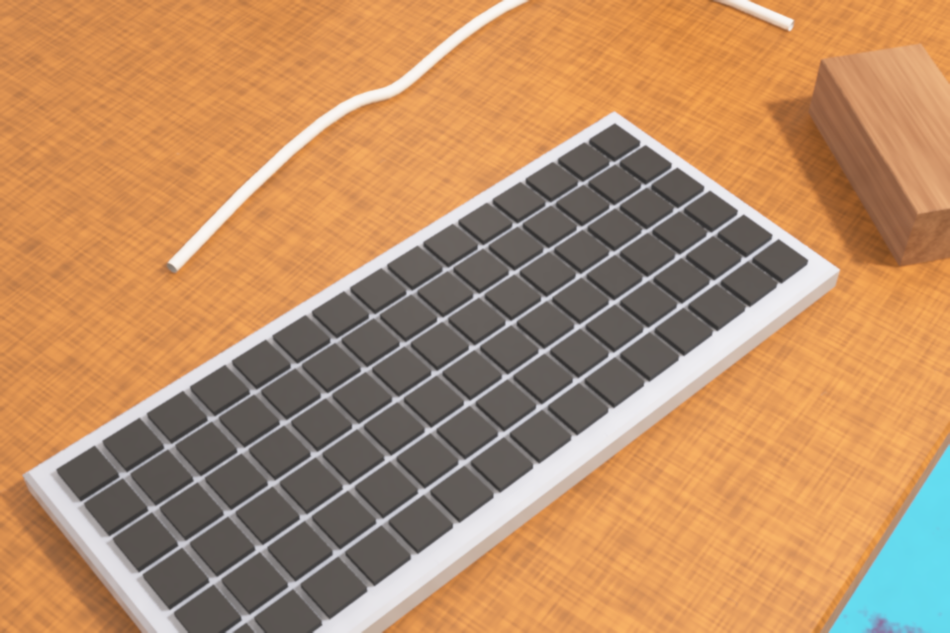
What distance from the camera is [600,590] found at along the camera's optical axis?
488 mm

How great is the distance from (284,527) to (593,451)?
0.115 metres

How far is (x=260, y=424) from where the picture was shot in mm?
514

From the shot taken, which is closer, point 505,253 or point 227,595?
point 227,595

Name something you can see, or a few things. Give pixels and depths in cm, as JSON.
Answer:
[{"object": "block", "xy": [892, 143], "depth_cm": 59.0}]

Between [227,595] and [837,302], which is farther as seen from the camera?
[837,302]

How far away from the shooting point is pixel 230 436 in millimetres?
514

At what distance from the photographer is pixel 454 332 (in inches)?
21.36

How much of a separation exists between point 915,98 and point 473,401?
246 millimetres

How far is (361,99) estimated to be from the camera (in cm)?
65.1

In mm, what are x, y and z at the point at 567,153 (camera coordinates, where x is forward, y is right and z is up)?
(609, 40, 71)

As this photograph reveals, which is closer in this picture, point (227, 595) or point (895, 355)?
point (227, 595)

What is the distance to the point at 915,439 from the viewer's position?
0.530 metres

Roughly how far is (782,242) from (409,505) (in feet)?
0.643

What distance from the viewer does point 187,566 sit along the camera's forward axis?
47.5 centimetres

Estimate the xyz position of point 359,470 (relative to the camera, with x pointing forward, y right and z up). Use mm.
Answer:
(500, -41, -55)

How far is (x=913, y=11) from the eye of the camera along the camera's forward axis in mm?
702

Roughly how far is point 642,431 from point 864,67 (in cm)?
21.2
